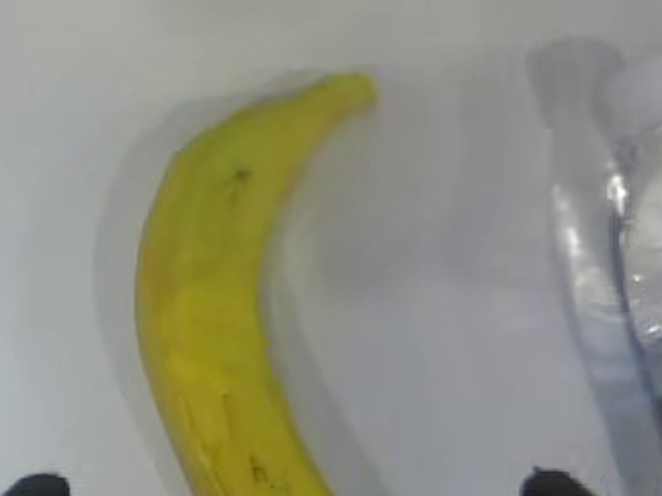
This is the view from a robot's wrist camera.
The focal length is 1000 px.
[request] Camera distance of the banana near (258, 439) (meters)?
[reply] about 0.256 m
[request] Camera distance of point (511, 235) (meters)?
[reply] about 0.319 m
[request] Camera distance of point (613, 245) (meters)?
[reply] about 0.326 m
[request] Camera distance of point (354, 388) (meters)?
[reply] about 0.299 m
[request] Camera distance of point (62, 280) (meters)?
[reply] about 0.286 m
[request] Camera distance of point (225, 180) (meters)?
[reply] about 0.271 m
